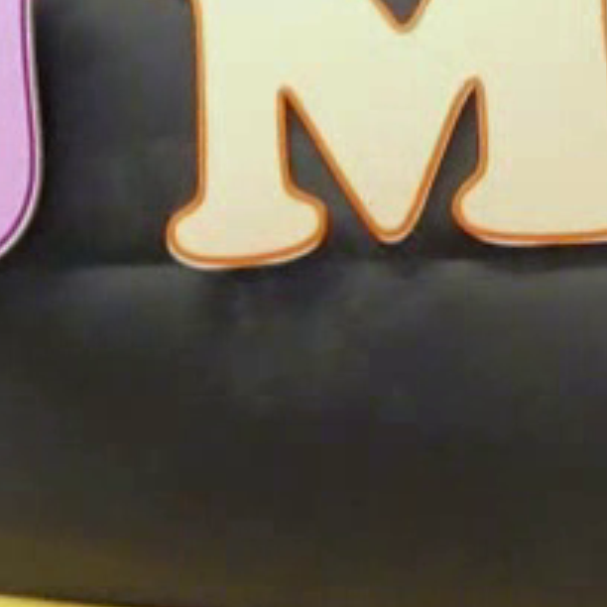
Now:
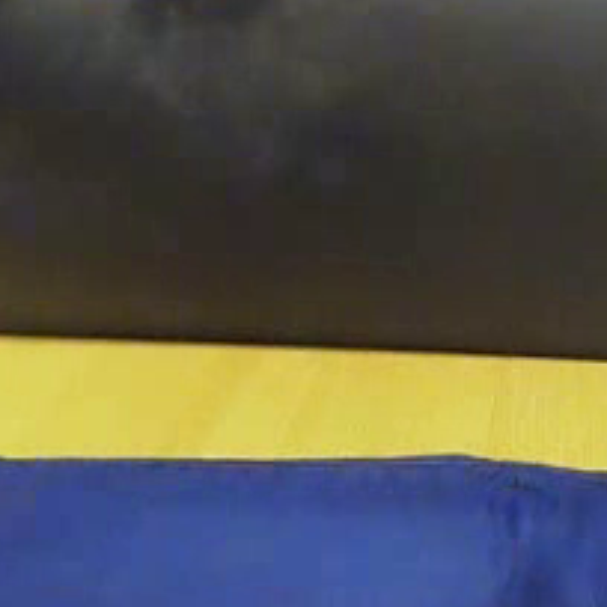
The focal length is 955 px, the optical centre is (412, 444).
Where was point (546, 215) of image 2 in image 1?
out of view
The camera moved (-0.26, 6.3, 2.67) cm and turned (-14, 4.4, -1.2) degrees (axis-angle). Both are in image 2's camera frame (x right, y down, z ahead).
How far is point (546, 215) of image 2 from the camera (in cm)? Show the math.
Match in image 1: out of view, so can't triangulate
Estimated depth ≈ 70.7 cm
